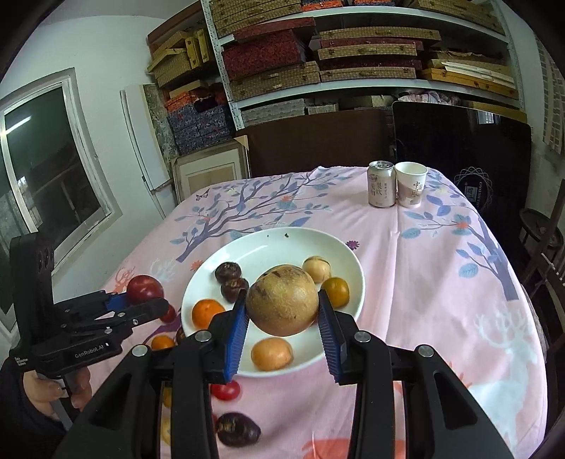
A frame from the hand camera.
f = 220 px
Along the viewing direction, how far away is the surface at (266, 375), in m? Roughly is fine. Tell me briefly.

The surface at (266, 375) sits 0.19 m from the camera.

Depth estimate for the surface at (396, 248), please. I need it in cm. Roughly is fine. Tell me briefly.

The camera sees the surface at (396, 248) at a depth of 33 cm.

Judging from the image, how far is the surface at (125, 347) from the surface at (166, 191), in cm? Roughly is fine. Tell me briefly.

A string stretched from the surface at (125, 347) to the surface at (166, 191) would measure 149 cm.

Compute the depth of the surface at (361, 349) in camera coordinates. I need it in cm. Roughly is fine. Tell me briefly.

The z-distance from the camera to the surface at (361, 349) is 7 cm.

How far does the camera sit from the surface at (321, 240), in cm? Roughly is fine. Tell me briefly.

Relative to the camera, the surface at (321, 240) sits at a depth of 35 cm.

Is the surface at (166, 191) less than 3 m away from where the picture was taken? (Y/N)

Y

